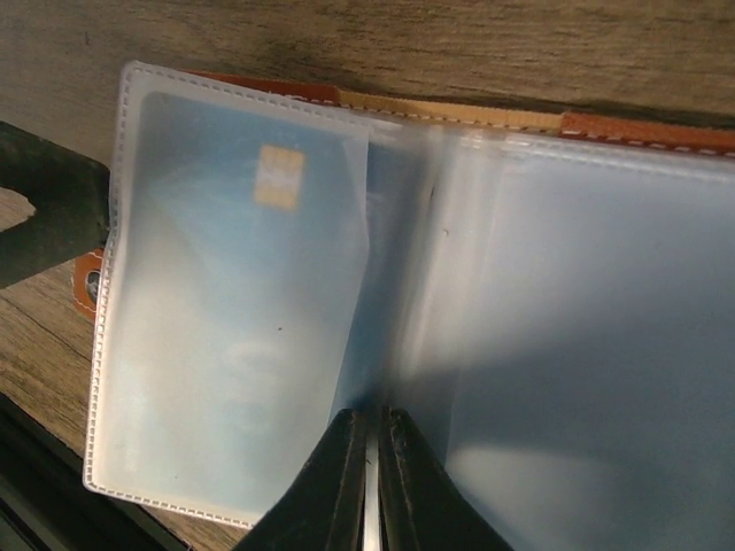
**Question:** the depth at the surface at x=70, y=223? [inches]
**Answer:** About 3.3 inches

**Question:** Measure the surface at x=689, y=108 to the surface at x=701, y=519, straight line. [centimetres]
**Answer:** About 6.4 centimetres

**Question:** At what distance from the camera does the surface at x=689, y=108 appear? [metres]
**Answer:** About 0.067 metres

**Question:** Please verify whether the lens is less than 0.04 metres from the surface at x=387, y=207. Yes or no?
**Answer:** No

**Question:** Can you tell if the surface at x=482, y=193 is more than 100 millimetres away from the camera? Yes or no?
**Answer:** No

